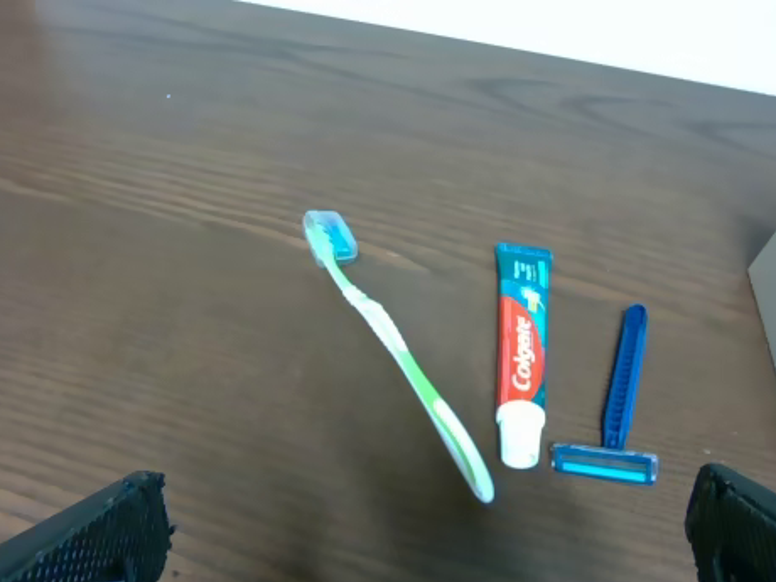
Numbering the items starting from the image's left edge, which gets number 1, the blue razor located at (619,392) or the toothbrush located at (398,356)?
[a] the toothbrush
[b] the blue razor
a
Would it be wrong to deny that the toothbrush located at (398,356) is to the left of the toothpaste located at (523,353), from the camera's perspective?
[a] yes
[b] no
a
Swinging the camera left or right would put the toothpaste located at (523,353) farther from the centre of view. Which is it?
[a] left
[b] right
a
